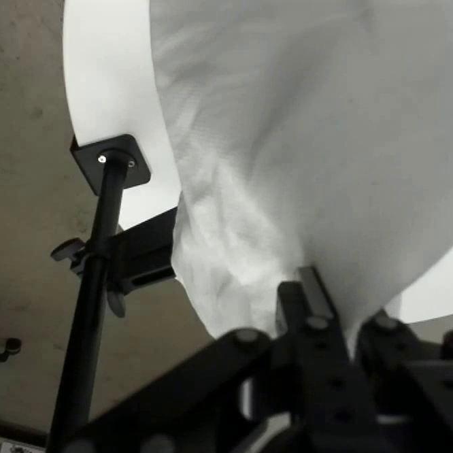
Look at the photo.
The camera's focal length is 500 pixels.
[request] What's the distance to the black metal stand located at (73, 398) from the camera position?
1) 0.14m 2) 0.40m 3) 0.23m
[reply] 2
